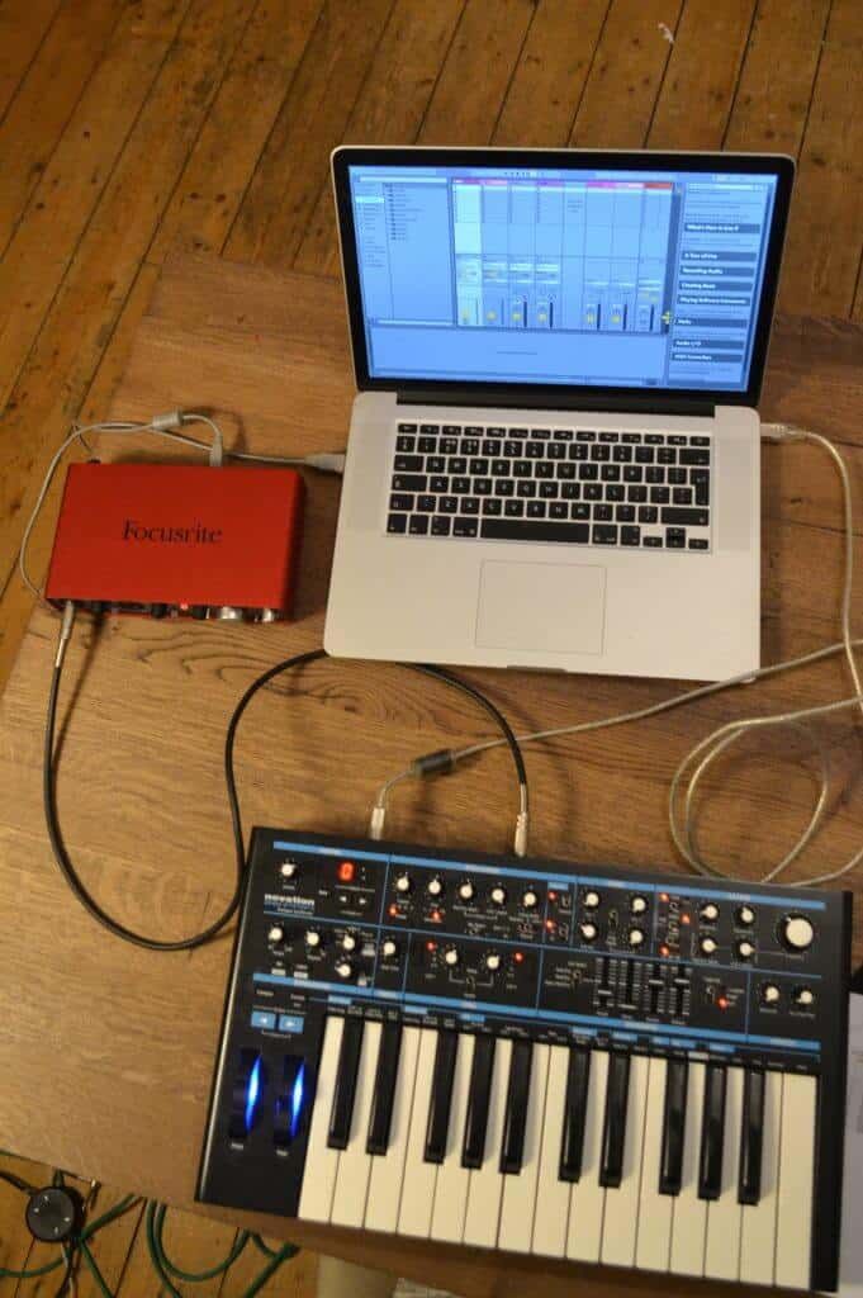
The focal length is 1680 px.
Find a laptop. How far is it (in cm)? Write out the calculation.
Position in the image: (554, 408)
Edges: (543, 668), (570, 151)
Size in the image = sqrt((570 - 543)^2 + (668 - 151)^2) = 518 px
Real size: about 41.5 cm
Distance from the camera = focal length * real size / size in the image = 1680 * 41.5 / 518 = 134.6 cm
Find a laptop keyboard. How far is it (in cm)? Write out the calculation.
Position in the image: (550, 486)
Edges: (392, 478), (709, 493)
Size in the image = sqrt((709 - 392)^2 + (493 - 478)^2) = 317 px
Real size: about 25.9 cm
Distance from the camera = focal length * real size / size in the image = 1680 * 25.9 / 317 = 137.3 cm
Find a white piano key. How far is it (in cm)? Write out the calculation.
Position in the image: (768, 1194)
Edges: (753, 1283), (776, 1073)
Size in the image = sqrt((776 - 753)^2 + (1283 - 1073)^2) = 211 px
Real size: about 14.3 cm
Distance from the camera = focal length * real size / size in the image = 1680 * 14.3 / 211 = 113.9 cm
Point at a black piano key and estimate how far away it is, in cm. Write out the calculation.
Position in the image: (384, 1088)
Edges: (375, 1152), (392, 1021)
Size in the image = sqrt((392 - 375)^2 + (1152 - 1021)^2) = 132 px
Real size: about 9.3 cm
Distance from the camera = focal length * real size / size in the image = 1680 * 9.3 / 132 = 118.4 cm
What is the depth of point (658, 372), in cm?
136.6
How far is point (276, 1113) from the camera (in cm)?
116.8
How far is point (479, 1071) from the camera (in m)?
1.177
